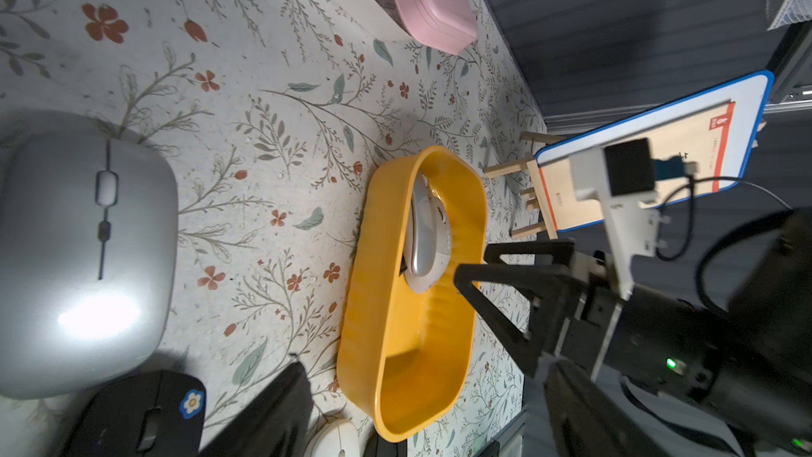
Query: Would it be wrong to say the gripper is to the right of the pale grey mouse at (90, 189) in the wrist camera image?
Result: No.
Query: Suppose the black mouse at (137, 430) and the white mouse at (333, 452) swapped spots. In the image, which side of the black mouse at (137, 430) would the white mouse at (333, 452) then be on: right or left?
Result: Left.
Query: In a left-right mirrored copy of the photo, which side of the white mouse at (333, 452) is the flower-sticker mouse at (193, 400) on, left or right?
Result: Right.
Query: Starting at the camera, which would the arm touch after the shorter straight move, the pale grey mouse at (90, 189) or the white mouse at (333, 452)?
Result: The pale grey mouse.
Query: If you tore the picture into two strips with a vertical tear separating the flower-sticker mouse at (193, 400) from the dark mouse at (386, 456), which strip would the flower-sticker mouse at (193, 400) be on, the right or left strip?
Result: Left.
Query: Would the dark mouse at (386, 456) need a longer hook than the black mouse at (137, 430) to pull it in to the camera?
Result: Yes.
